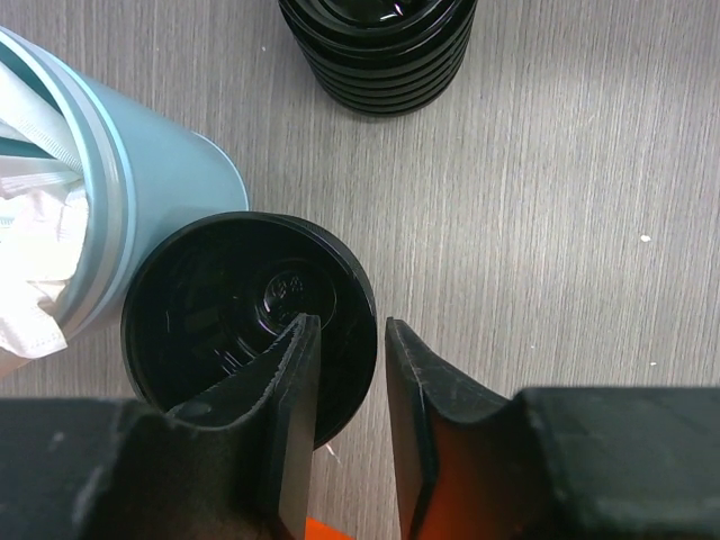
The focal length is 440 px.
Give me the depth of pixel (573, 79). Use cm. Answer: 26.3 cm.
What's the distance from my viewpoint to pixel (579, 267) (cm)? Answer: 27.4 cm.
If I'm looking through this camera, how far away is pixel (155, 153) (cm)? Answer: 16.5 cm.
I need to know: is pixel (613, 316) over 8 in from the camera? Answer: Yes.
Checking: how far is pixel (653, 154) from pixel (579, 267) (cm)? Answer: 8.1 cm.
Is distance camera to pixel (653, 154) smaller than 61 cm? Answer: Yes.
